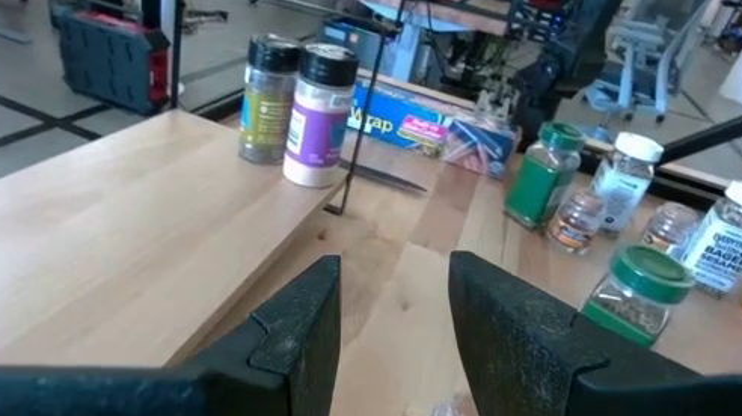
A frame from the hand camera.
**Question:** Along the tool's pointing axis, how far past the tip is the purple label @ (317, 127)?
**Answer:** 11.3 in.

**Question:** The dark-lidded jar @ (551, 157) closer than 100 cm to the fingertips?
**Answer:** Yes.

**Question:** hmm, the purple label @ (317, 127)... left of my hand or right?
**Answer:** Left.

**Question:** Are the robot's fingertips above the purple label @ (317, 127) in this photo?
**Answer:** No.

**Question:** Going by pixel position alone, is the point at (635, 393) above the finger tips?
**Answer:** No.

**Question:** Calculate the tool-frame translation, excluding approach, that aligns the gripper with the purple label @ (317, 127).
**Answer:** 1.3 in left, 1.2 in down.

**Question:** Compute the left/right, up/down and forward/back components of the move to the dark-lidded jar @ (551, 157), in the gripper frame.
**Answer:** 7.5 in right, 3.0 in down, 14.3 in forward.

